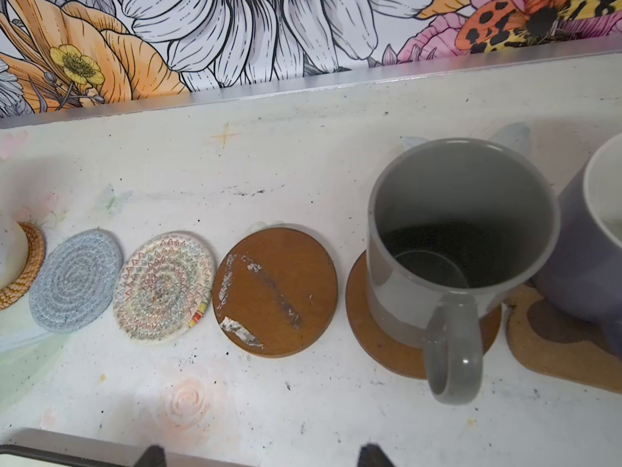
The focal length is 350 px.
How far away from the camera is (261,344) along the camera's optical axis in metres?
0.27

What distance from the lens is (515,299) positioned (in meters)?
0.27

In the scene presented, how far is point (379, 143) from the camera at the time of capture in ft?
1.19

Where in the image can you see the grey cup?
[456,239]

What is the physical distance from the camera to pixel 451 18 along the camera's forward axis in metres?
0.40

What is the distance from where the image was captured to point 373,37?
410 mm

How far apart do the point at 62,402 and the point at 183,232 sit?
0.606ft

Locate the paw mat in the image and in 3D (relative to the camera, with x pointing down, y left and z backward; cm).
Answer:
(568, 352), at (7.6, -17.0, -25.4)

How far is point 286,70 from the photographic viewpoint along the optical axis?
443 millimetres

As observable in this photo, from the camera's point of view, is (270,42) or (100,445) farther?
(270,42)

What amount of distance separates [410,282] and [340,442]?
14.4 cm

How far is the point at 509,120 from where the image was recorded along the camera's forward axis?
35.6 centimetres

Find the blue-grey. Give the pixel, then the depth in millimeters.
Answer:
(75,282), 324 millimeters

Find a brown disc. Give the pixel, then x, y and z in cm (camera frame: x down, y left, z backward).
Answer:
(380, 340), at (7.6, -5.0, -26.5)

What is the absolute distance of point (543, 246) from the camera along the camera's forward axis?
16.7 centimetres

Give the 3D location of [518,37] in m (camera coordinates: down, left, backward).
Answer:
(-0.186, -0.209, -0.413)

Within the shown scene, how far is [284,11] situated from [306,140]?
0.422 ft

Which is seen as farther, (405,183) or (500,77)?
(500,77)

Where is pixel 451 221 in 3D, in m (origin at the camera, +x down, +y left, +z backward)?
(-0.006, -0.090, -0.244)

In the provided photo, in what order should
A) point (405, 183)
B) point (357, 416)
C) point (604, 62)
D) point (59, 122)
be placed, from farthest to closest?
point (59, 122), point (604, 62), point (357, 416), point (405, 183)

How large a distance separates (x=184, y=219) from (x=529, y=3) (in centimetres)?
38.7
